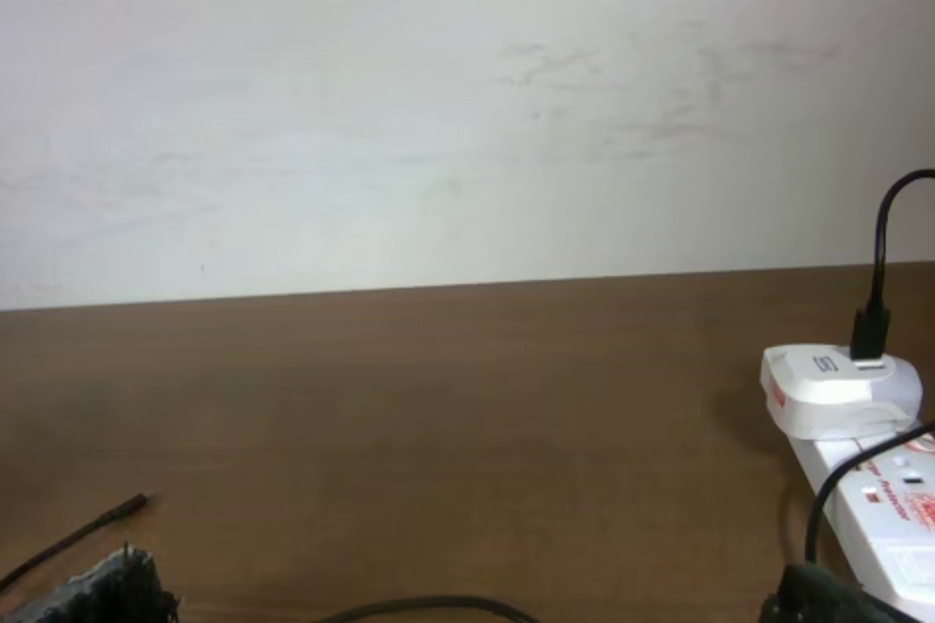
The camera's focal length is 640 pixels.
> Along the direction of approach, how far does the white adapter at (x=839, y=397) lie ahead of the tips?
218 mm
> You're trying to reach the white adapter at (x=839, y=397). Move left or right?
right
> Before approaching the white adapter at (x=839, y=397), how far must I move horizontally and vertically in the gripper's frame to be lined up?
188 mm to the right, 86 mm down
